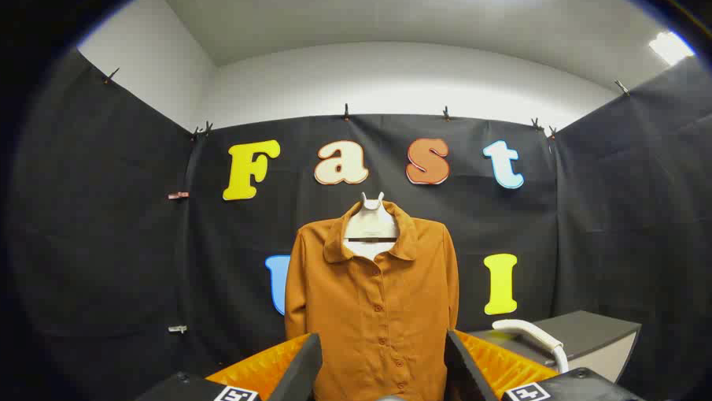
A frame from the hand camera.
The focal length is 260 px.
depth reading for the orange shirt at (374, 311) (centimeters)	53.6
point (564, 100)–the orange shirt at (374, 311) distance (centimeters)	231.3
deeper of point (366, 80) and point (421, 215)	point (366, 80)
